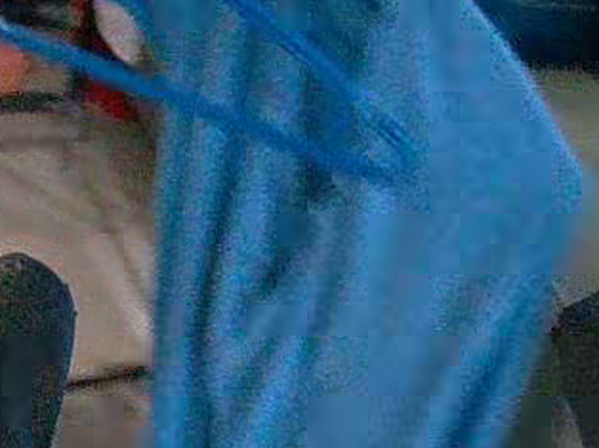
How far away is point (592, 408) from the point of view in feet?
0.318

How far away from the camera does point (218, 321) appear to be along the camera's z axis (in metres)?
0.536

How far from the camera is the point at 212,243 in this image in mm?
525

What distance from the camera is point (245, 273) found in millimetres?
517

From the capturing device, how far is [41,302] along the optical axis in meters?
0.089

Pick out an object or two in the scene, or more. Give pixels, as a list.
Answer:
- blue garment (344, 285)
- blue hanger (77, 29)

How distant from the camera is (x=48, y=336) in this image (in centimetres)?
9.1
